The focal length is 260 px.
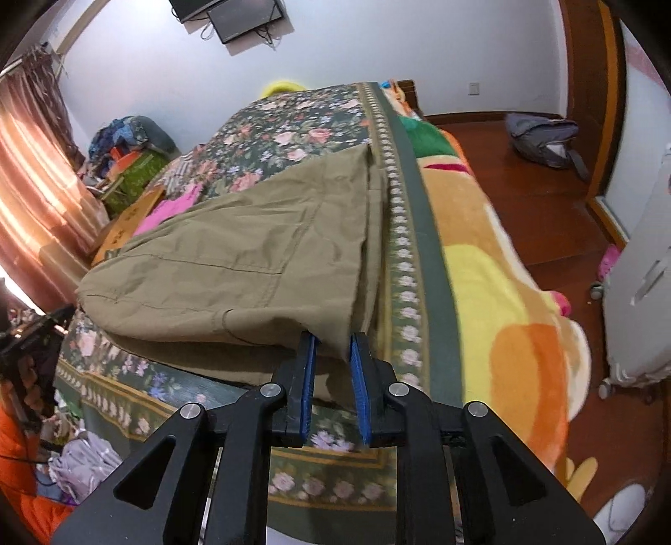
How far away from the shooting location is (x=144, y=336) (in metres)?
0.152

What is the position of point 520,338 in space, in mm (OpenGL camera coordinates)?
(142, -44, -149)

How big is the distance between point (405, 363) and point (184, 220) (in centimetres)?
27.3

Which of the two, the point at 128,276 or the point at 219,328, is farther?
the point at 128,276

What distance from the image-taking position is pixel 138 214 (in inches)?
31.83

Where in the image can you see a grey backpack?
(541, 138)

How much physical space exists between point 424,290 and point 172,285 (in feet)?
0.708

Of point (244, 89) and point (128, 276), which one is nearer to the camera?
point (128, 276)

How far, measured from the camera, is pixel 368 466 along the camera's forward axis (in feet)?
0.391

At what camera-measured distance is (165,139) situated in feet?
4.595

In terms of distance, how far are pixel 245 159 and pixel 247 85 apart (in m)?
1.305

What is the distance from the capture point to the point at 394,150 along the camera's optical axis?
14.38 inches

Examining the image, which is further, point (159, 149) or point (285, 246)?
point (159, 149)

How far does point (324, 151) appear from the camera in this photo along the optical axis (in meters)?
0.414

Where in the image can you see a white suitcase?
(642, 294)

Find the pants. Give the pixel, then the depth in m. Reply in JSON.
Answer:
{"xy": [235, 260], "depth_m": 0.215}

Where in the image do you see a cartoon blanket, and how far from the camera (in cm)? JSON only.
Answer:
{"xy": [503, 294], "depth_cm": 17.9}

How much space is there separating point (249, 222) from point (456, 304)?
0.696 ft

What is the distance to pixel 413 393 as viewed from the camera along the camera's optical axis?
74 mm

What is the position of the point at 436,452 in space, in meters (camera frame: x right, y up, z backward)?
(0.027, -0.044, -0.050)

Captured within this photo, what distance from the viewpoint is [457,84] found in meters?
1.171
